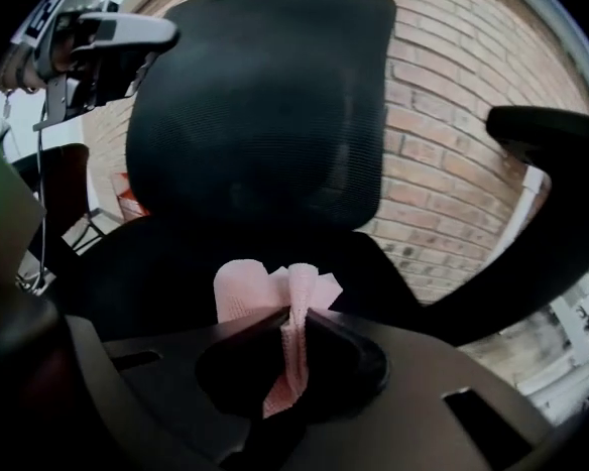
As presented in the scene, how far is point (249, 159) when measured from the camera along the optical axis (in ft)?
0.704

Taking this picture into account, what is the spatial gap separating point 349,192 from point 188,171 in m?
0.276

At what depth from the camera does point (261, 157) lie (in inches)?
8.37

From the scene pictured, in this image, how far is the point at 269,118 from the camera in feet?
0.608

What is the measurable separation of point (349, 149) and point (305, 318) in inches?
8.40

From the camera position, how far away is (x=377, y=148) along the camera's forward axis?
0.177m

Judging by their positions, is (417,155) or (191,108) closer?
(191,108)

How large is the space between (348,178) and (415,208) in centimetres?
31.1

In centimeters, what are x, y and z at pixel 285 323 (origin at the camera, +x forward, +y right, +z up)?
(9.3, -0.6, -5.8)

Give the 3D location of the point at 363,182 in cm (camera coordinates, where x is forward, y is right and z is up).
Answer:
(21.4, 10.7, 8.3)

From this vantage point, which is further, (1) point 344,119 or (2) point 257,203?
(2) point 257,203

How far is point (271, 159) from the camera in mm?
213

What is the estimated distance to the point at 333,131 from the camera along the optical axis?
0.182 m

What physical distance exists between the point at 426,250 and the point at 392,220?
19.1 centimetres

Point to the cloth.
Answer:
[248,283]

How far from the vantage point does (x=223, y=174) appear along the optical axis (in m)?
0.226

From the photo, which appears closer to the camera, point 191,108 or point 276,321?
point 276,321

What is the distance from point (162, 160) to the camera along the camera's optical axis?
204 millimetres
